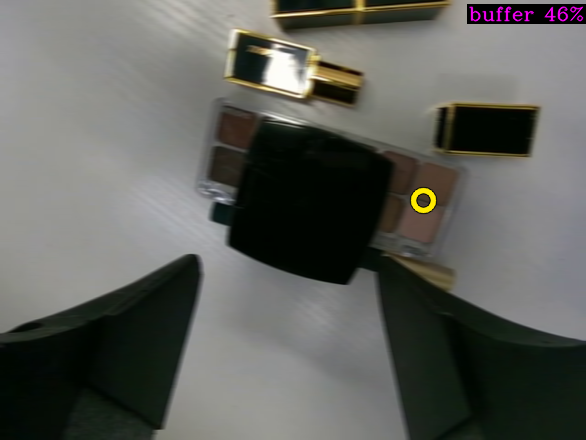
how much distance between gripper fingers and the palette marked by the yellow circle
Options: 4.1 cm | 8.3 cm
8.3 cm

